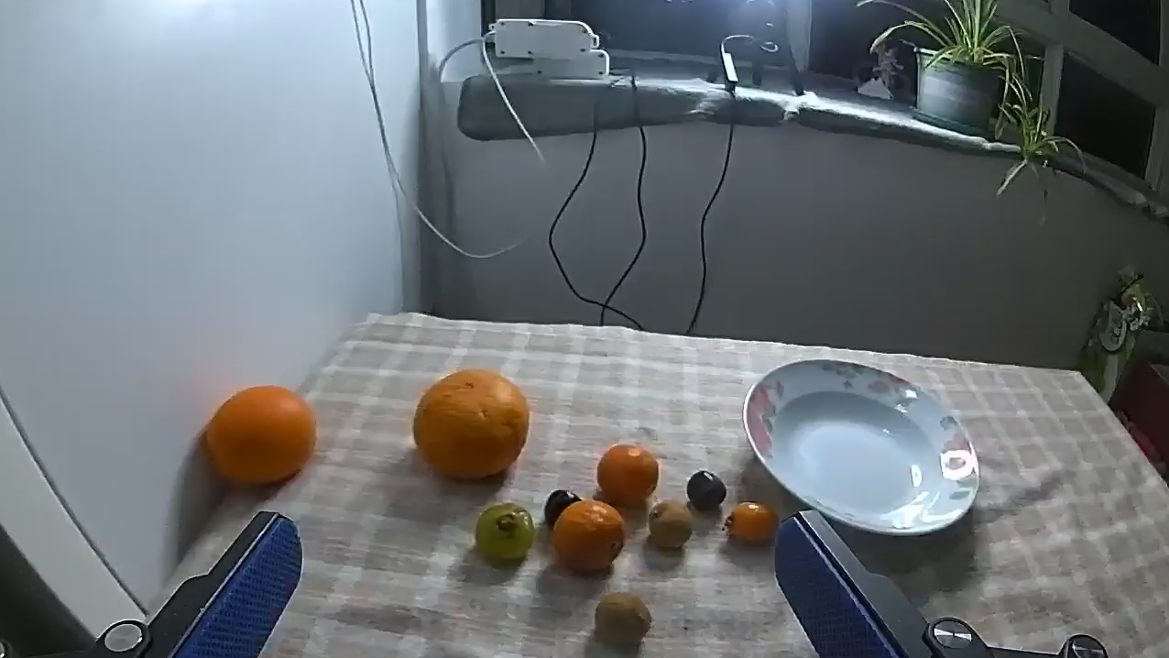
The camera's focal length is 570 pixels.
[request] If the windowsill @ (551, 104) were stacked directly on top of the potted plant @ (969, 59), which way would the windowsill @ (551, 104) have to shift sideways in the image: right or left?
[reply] right
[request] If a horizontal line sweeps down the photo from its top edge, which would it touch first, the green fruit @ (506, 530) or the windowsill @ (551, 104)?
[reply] the windowsill
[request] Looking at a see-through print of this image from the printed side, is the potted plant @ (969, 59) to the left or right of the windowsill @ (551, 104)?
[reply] right
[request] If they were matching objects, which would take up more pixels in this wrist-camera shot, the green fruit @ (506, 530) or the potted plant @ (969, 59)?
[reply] the green fruit
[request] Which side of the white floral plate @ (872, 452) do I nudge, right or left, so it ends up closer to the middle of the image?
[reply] right
